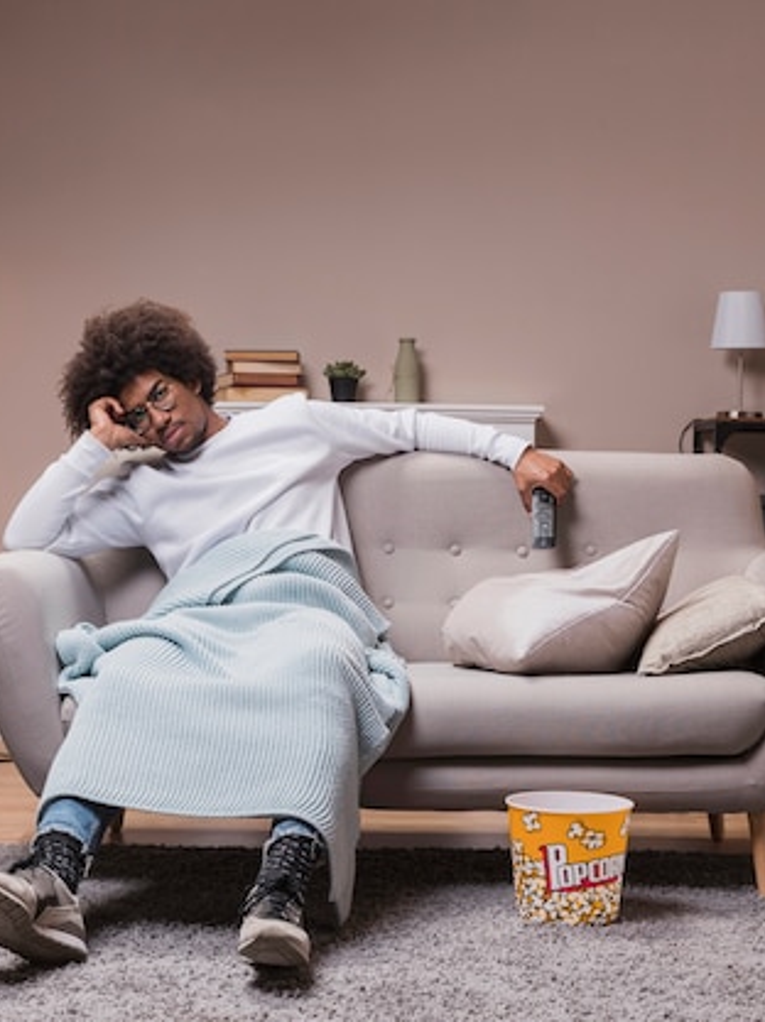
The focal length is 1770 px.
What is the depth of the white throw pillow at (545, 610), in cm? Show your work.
Opposite edges: (442, 642), (669, 581)
Real size ≈ 38.6 cm
Size in pixels = √((669 − 442)² + (642 − 581)²) = 235 px
Distance = focal length × real size ÷ size in pixels = 1770 × 38.6 ÷ 235 = 290.7 cm
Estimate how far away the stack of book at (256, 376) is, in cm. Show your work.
Opposite edges: (218, 377), (305, 377)
Real size ≈ 22.6 cm
Size in pixels = 305 − 218 = 87 px
Distance = focal length × real size ÷ size in pixels = 1770 × 22.6 ÷ 87 = 459.8 cm
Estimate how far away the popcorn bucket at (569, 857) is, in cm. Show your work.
Opposite edges: (569, 791), (570, 925)
Real size ≈ 19.4 cm
Size in pixels = √((570 − 569)² + (925 − 791)²) = 134 px
Distance = focal length × real size ÷ size in pixels = 1770 × 19.4 ÷ 134 = 256.3 cm
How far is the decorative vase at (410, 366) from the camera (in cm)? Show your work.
Opposite edges: (408, 337), (408, 404)
Real size ≈ 17.6 cm
Size in pixels = 404 − 337 = 67 px
Distance = focal length × real size ÷ size in pixels = 1770 × 17.6 ÷ 67 = 465.0 cm
